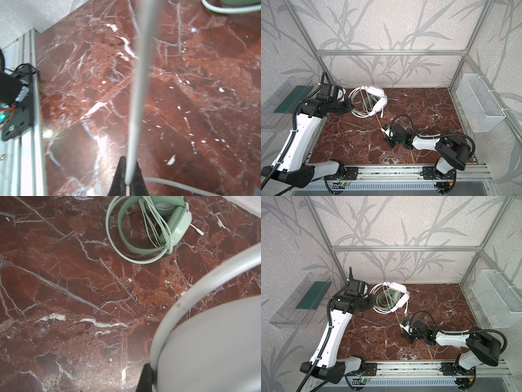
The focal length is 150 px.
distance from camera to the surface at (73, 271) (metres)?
0.380 m
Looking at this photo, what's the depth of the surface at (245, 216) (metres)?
0.516 m
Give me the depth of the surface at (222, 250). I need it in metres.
0.483 m
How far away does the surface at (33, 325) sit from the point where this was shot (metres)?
0.361 m
